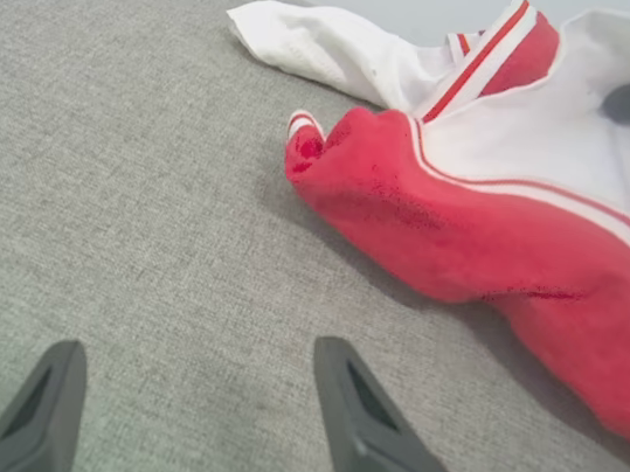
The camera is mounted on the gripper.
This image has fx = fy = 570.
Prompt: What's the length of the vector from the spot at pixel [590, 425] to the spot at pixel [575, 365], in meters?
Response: Best guess: 0.025 m.

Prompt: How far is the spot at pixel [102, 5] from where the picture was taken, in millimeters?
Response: Maybe 262 mm.

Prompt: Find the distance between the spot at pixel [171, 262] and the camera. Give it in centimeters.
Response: That's 16.6 cm.

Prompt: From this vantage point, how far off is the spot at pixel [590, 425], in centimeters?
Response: Looks like 18.6 cm.

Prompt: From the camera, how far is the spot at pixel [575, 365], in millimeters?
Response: It's roughly 177 mm from the lens.

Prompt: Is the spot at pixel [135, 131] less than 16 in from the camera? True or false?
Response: True.

